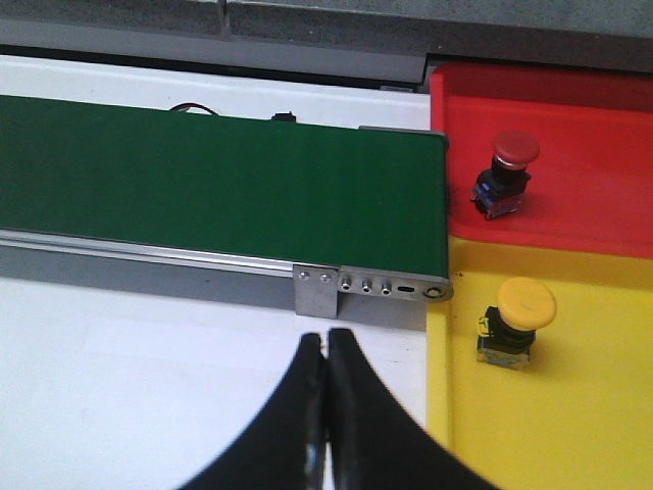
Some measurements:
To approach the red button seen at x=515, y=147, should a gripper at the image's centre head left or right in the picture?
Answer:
right
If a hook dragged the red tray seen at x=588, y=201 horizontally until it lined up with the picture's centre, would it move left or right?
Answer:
left
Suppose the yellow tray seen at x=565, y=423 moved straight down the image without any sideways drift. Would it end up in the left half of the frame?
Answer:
no
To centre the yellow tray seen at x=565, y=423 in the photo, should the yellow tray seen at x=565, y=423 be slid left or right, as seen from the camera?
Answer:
left
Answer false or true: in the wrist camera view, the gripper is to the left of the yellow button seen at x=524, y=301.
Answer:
true
